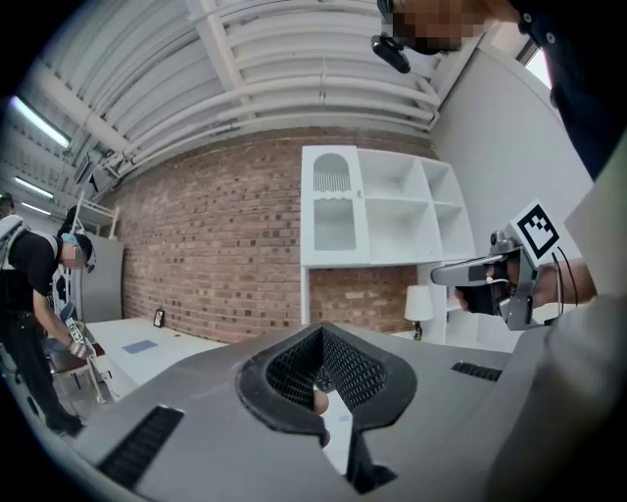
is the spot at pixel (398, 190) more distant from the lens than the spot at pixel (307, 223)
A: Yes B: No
A

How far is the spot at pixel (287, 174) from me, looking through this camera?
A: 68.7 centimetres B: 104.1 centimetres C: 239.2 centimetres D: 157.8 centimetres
B

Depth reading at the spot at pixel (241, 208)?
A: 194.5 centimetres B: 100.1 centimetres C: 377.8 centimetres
B

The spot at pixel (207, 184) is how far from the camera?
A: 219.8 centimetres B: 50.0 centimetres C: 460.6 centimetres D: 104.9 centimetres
D

